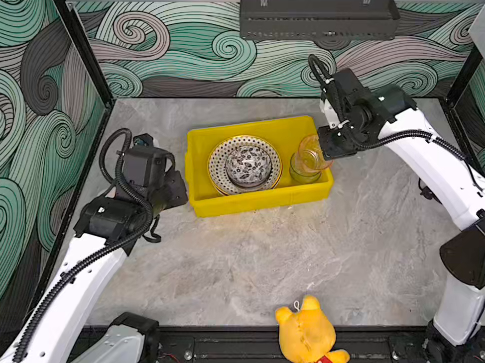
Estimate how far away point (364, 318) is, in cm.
80.0
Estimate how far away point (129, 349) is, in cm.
60.8
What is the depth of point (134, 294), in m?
0.835
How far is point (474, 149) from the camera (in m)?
1.156
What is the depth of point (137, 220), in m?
0.505
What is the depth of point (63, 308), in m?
0.426
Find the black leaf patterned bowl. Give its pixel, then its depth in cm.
(247, 166), 96.5 cm
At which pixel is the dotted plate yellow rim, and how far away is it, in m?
(240, 164), 0.959 m
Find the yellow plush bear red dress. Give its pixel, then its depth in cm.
(307, 336), 70.3 cm
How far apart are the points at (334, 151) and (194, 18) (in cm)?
59.8
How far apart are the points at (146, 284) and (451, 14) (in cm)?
108.8
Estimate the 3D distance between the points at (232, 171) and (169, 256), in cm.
25.7
